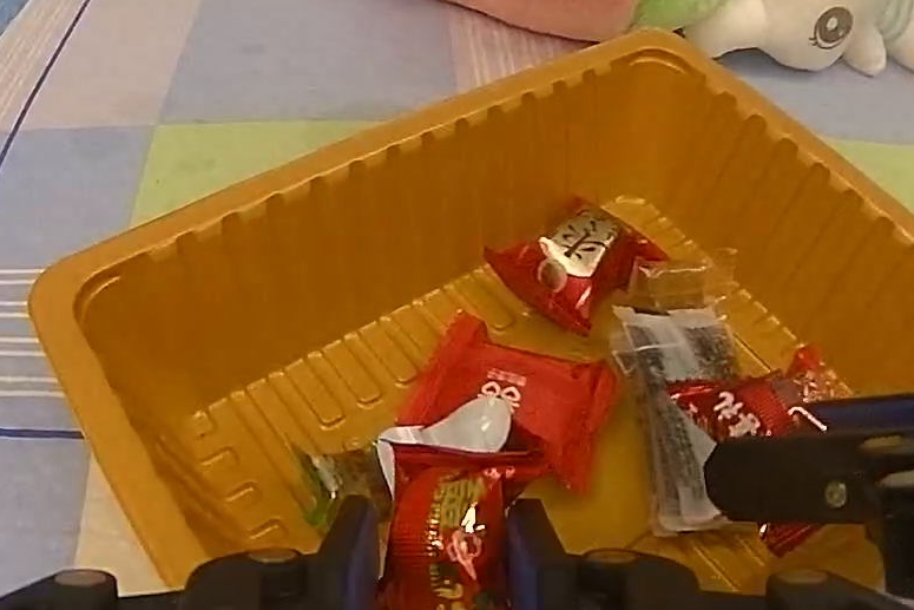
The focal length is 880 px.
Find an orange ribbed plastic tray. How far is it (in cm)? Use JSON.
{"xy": [275, 315], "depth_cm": 29.7}
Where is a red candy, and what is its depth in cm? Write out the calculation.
Position in the image: (563, 273)
Endpoints: (526, 302), (614, 217)
Size in pixels = √((614 − 526)² + (302 − 217)²) = 122 px
Physical size ≈ 4.5 cm
Depth = focal length × physical size ÷ size in pixels = 880 × 4.5 ÷ 122 = 32.5 cm
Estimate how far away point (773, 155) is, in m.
0.322
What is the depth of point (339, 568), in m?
0.110
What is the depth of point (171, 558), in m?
0.193
